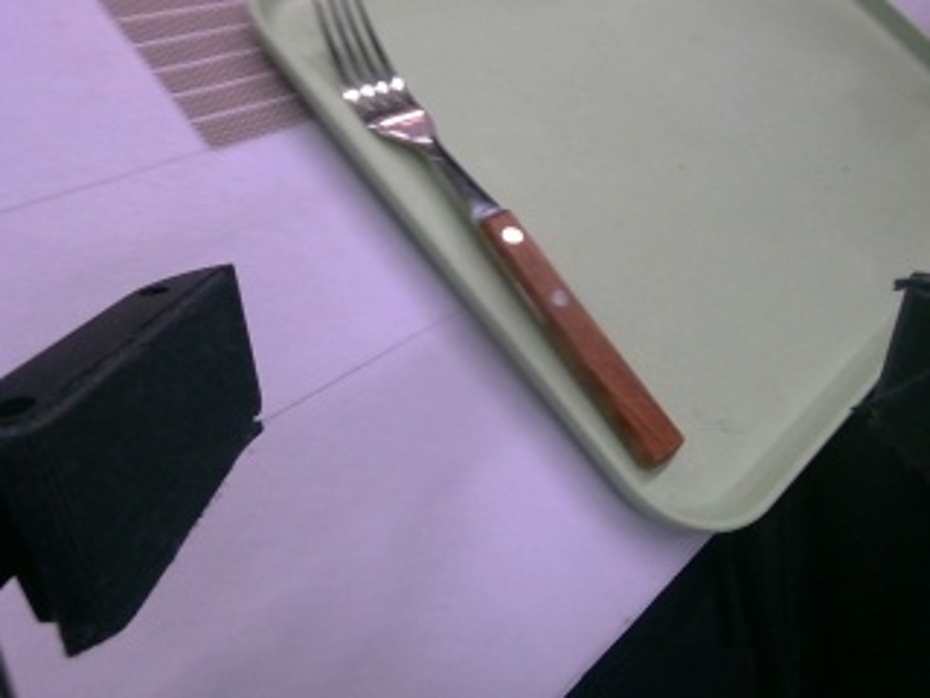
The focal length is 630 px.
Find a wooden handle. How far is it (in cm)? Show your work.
Position in the image: (643, 428)
Edges: (493, 217), (666, 458)
Size in the image = sqrt((666 - 493)^2 + (458 - 217)^2) = 297 px
True size ≈ 10.0 cm
Distance = focal length * true size / size in the image = 630 * 10.0 / 297 = 21.2 cm
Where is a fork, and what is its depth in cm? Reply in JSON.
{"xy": [379, 97], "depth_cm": 23.9}
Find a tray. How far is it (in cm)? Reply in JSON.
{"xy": [748, 155], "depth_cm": 29.7}
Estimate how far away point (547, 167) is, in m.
0.251
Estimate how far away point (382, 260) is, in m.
0.211
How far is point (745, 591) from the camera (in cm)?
19.6
